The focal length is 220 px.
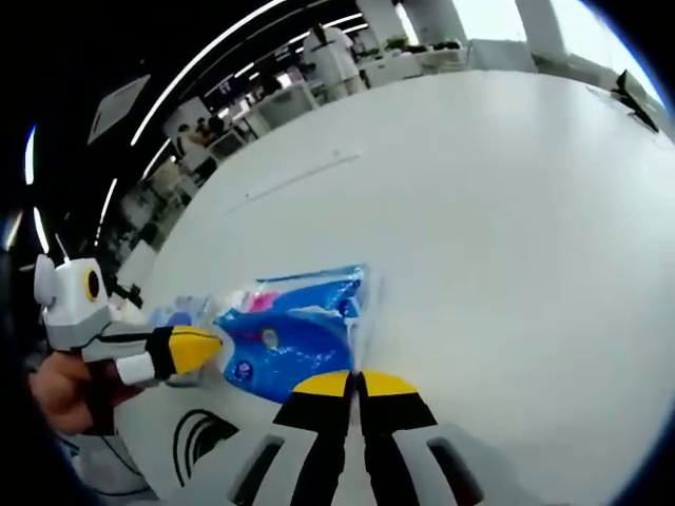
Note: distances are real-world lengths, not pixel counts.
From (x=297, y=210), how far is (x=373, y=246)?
13.7cm

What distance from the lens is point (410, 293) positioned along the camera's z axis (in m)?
0.153

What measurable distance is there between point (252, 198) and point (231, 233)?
8.8 centimetres

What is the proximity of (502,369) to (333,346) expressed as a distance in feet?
0.347

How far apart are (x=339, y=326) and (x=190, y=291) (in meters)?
0.300

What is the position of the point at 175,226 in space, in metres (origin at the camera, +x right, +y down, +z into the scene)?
(-0.668, -0.144, 0.656)

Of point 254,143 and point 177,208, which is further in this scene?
point 177,208

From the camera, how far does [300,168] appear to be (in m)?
0.371

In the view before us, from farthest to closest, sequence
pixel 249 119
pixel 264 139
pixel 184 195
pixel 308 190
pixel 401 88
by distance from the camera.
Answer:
pixel 184 195 → pixel 249 119 → pixel 264 139 → pixel 401 88 → pixel 308 190

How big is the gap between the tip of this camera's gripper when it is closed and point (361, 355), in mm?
15

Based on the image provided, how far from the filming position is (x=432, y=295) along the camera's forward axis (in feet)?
0.476

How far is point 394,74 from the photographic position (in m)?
2.074

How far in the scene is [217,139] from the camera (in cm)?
205.0

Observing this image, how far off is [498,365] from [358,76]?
112.43 inches

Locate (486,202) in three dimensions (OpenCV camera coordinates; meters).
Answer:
(0.123, -0.055, 0.168)

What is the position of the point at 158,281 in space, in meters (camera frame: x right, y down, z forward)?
(-0.492, 0.048, 0.417)

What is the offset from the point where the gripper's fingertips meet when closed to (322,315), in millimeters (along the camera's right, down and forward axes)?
(-28, -23, 7)

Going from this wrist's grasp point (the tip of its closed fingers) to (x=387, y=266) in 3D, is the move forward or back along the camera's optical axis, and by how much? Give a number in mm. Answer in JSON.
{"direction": "forward", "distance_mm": 47}

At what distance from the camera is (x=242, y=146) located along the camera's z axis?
2234 mm

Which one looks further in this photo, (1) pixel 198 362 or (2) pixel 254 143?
(2) pixel 254 143

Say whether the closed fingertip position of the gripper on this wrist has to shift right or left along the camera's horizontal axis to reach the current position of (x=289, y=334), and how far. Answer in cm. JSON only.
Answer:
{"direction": "left", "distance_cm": 5.2}

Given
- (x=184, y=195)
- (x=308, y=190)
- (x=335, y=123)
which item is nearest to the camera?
(x=308, y=190)

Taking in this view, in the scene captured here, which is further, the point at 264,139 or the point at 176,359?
the point at 264,139

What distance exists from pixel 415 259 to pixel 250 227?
25.7cm

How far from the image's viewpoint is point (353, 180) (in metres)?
0.269

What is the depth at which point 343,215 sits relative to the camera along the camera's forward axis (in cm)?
23.5

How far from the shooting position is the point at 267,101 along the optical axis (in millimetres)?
1277
